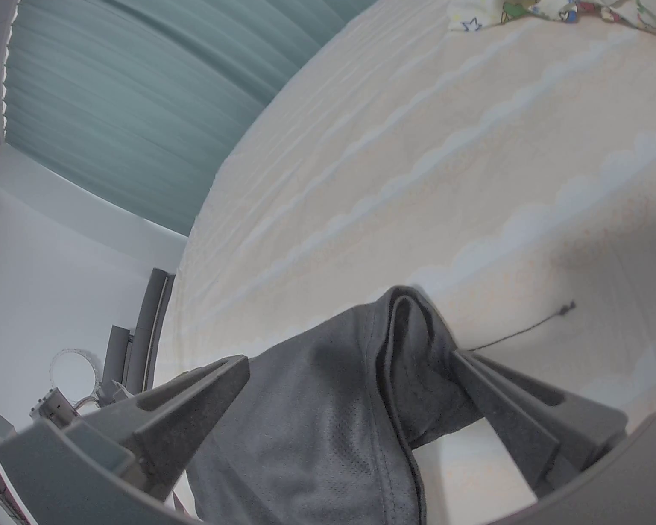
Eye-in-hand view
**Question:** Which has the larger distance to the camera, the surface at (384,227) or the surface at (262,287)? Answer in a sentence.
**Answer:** Between the surface at (262,287) and the surface at (384,227), the one that lies farther from the camera is the surface at (262,287).

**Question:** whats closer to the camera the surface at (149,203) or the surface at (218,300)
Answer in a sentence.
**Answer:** Out of the surface at (149,203) and the surface at (218,300), closest to the camera is the surface at (218,300).

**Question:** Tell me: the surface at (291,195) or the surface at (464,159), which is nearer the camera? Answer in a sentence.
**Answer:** When the surface at (291,195) and the surface at (464,159) are compared by distance to the camera, the closer is the surface at (464,159).

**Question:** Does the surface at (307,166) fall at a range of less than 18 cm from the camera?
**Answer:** no

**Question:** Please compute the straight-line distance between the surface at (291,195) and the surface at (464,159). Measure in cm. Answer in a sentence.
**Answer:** A string stretched from the surface at (291,195) to the surface at (464,159) would measure 20.3 cm.

